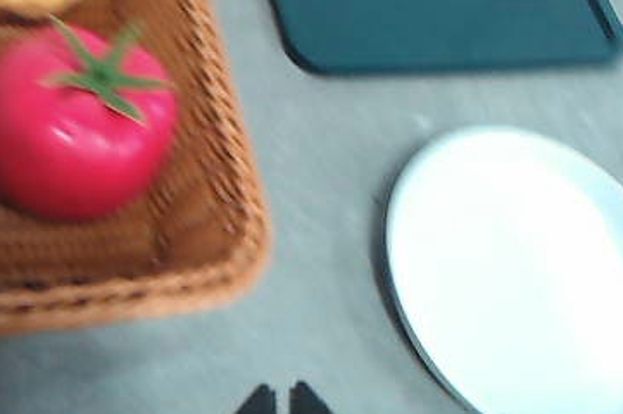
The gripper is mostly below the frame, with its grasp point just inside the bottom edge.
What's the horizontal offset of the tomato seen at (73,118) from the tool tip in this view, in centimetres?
8.0 centimetres left
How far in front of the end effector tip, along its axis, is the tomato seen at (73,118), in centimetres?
around 18.4 centimetres
